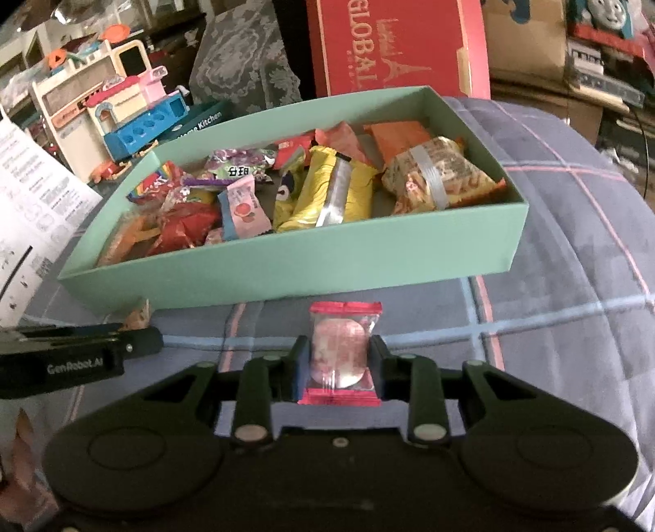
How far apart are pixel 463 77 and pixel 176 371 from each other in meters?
0.600

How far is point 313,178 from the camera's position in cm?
21.8

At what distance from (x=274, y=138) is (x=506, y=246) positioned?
0.301m

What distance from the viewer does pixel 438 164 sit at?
18.5 centimetres

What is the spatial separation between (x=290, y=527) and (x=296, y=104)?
1.231ft

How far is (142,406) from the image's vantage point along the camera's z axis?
56 millimetres

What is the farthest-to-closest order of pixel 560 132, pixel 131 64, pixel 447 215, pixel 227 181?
pixel 131 64 → pixel 560 132 → pixel 227 181 → pixel 447 215

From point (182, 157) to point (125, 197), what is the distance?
0.335ft

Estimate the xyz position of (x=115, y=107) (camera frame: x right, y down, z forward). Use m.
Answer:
(-0.671, -0.484, 0.625)

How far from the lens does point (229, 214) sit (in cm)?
23.9

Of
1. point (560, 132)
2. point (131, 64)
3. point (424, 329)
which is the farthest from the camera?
point (131, 64)

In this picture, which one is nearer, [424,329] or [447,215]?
[447,215]

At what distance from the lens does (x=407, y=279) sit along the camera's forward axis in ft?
0.627

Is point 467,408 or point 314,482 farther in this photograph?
point 467,408

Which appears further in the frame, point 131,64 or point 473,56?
point 131,64

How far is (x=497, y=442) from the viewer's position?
1.86 inches

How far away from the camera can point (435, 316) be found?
0.581ft

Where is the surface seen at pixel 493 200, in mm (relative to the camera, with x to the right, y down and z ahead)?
(97, -43, 171)

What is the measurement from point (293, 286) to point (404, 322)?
74 millimetres

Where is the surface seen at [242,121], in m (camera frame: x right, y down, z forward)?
(-0.121, -0.185, 0.333)

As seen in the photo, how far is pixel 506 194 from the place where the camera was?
0.164 metres

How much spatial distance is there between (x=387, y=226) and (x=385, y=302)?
0.054 m

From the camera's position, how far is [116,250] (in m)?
0.239
